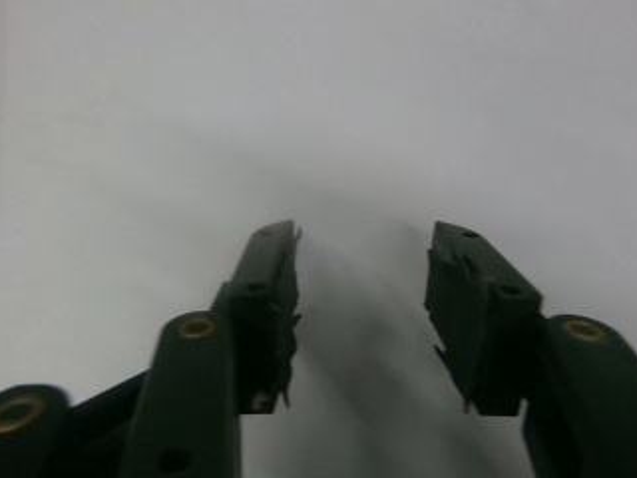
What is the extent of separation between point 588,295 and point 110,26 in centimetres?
18.5

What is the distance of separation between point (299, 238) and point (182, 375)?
0.069 meters

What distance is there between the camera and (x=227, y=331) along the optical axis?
0.069 meters

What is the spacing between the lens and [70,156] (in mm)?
138

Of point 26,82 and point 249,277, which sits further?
point 26,82

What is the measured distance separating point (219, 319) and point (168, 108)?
0.323ft

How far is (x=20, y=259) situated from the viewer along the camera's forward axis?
0.126m

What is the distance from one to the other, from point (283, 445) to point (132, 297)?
0.056 metres

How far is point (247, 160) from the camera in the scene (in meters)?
0.135

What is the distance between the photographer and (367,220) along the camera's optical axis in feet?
0.415

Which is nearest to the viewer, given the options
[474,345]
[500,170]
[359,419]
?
[474,345]

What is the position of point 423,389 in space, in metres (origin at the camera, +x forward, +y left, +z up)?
(0.109, -0.026, -0.038)

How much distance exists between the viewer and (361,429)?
0.348ft

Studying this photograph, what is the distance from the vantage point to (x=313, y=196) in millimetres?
130

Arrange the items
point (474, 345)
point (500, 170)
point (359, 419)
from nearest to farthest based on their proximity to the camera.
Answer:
point (474, 345), point (359, 419), point (500, 170)

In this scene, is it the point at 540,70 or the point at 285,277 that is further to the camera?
the point at 540,70

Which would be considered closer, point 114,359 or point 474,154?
point 114,359

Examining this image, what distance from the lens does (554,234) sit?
12.4 centimetres

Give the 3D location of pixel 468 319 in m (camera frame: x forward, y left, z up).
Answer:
(0.076, -0.026, -0.014)

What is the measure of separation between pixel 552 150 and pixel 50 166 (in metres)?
0.160

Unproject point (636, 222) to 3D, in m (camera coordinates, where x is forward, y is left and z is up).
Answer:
(0.126, -0.094, 0.005)

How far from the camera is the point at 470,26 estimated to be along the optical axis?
16.4 centimetres

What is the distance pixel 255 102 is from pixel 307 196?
0.135ft
